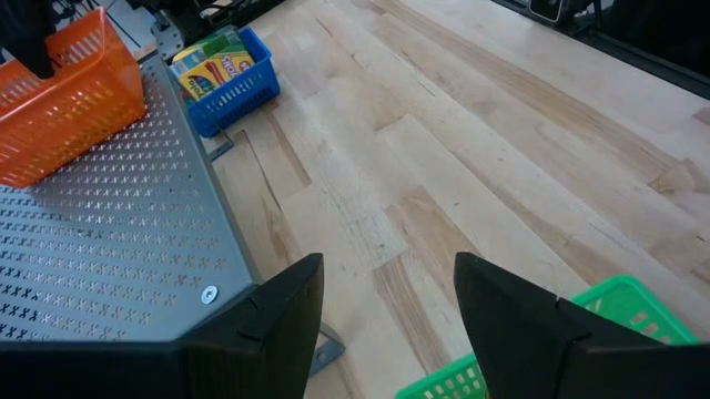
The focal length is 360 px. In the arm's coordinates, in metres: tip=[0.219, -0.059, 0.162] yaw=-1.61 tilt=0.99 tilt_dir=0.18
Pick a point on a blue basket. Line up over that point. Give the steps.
Blue basket: at (252, 88)
Where the gripper would land: (454, 367)
Offset right in the image ≈ -0.206 m
Offset up in the image ≈ 0.342 m
Image right, in the arm's axes = (cos(yaw), sin(yaw)) = (cos(-1.61), sin(-1.61)) = (-0.039, -0.999)
Image up, in the arm's axes = (-sin(yaw), cos(yaw)) = (0.999, -0.039)
Move = offset right × image right + offset up × image up = -0.206 × (-0.039, -0.999) + 0.342 × (0.999, -0.039) = (0.350, 0.192) m
Goal = tip + move = (0.219, -0.059) + (0.350, 0.192) = (0.569, 0.133) m
Length of the move = √(0.350² + 0.192²) = 0.399 m
Lined up already (within 0.02 m)? 0.399 ≥ 0.02, so no
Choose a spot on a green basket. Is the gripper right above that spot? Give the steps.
Green basket: at (619, 299)
Where the gripper would land: (454, 367)
Offset right in the image ≈ 0.100 m
Offset up in the image ≈ 0.023 m
Image right, in the arm's axes = (cos(yaw), sin(yaw)) = (cos(-1.61), sin(-1.61)) = (-0.039, -0.999)
Image up, in the arm's axes = (-sin(yaw), cos(yaw)) = (0.999, -0.039)
Move = offset right × image right + offset up × image up = 0.100 × (-0.039, -0.999) + 0.023 × (0.999, -0.039) = (0.019, -0.101) m
Goal = tip + move = (0.219, -0.059) + (0.019, -0.101) = (0.238, -0.160) m
Length of the move = √(0.019² + (-0.101)²) = 0.103 m
Lined up (within 0.02 m)? 0.103 ≥ 0.02, so no
